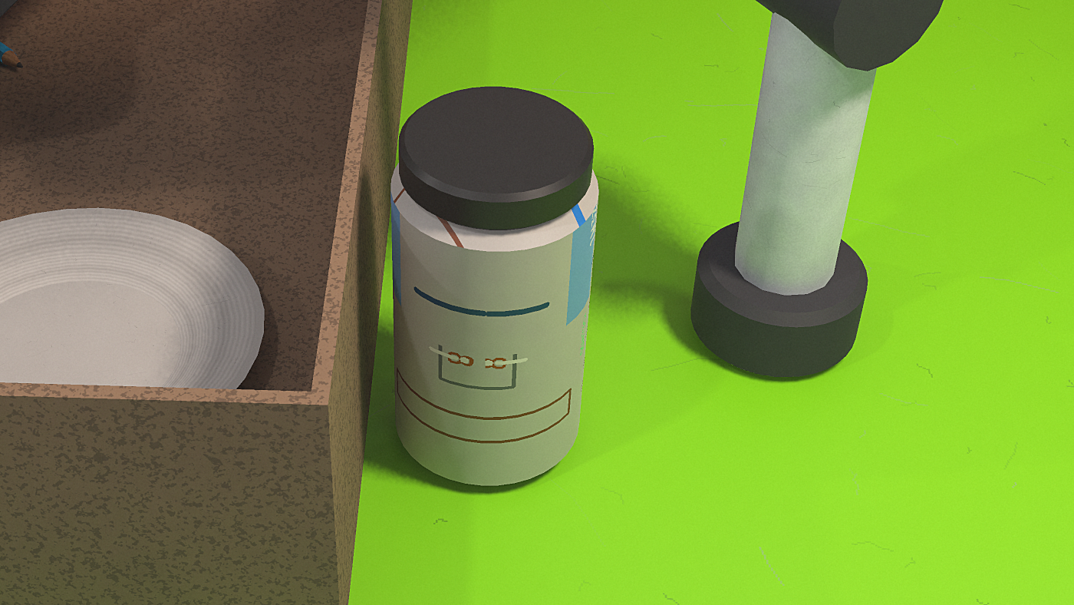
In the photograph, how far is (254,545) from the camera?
51.5 centimetres

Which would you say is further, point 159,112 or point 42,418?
point 159,112

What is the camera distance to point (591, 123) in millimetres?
797

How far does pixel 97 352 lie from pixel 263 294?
0.074 metres

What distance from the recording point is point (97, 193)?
0.734 metres

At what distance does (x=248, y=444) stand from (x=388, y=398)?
6.48 inches

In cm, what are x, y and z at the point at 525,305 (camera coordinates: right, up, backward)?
(-0.4, -0.1, -55.1)

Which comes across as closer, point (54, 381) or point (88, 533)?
point (88, 533)

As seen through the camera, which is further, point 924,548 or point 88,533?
point 924,548

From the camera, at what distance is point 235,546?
515 mm

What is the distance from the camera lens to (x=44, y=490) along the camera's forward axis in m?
0.498

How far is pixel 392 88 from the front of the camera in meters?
0.726

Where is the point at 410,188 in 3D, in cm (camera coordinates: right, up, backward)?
(-4.2, 3.8, -54.0)

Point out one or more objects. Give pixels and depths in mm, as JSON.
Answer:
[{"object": "jar", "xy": [491, 282], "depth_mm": 542}]

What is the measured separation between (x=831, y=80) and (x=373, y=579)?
9.46 inches

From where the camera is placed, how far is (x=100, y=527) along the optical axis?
0.509m

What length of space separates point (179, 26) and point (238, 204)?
15.5 cm

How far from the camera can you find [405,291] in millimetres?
566
